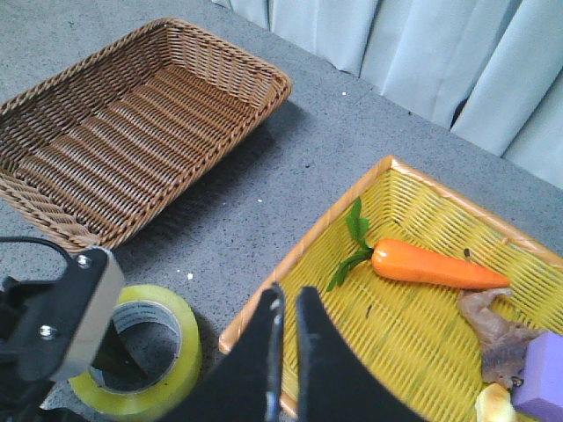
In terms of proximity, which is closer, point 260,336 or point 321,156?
point 260,336

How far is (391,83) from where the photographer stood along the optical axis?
62.2 centimetres

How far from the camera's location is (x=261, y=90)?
0.579 m

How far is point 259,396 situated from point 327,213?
1.220ft

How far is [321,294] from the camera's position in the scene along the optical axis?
1.449 ft

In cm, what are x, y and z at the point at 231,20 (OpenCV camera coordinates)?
(-9.0, -30.7, 73.5)

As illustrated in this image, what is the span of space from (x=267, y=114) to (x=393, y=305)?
259mm

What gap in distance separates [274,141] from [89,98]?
0.802 feet

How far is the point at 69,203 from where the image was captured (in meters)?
0.484

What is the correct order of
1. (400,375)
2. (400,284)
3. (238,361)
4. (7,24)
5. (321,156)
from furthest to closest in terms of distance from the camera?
(7,24) → (321,156) → (400,284) → (400,375) → (238,361)

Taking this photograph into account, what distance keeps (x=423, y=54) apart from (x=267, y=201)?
0.269m

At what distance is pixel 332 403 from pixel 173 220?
45.3cm

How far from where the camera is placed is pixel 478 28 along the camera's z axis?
0.487 metres

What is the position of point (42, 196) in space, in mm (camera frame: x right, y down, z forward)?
(-267, -6, 478)

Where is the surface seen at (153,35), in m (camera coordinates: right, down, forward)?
(-0.184, -0.232, 0.606)

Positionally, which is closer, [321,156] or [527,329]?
[527,329]

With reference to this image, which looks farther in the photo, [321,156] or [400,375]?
[321,156]

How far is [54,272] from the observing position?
44.9 centimetres

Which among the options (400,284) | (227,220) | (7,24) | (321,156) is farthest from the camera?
(7,24)

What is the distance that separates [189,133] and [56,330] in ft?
1.248

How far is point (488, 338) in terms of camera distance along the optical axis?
1.342ft

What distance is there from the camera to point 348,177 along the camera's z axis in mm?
555

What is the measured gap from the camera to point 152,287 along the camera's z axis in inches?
15.77
